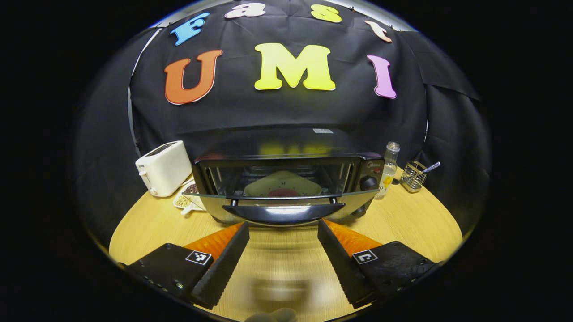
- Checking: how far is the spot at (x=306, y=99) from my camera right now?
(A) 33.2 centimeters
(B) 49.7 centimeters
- (B) 49.7 centimeters
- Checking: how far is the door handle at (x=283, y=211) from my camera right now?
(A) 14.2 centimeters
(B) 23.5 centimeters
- (A) 14.2 centimeters
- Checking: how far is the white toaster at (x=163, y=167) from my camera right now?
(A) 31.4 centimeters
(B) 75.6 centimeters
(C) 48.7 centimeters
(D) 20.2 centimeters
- (A) 31.4 centimeters
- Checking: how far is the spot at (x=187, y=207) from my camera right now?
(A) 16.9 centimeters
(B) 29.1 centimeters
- (B) 29.1 centimeters
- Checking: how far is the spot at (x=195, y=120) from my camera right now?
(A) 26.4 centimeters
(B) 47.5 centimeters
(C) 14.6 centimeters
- (B) 47.5 centimeters
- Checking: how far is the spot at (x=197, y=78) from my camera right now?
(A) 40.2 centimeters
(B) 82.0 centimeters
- (A) 40.2 centimeters
